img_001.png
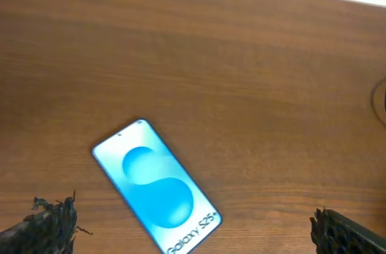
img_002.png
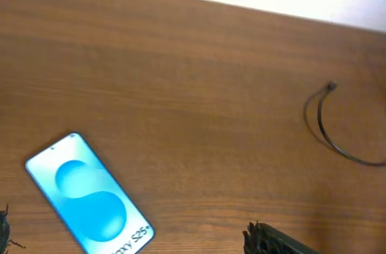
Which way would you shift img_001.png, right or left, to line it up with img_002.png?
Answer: Left
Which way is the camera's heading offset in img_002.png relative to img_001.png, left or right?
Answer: Right
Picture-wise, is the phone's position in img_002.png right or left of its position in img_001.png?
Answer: Left
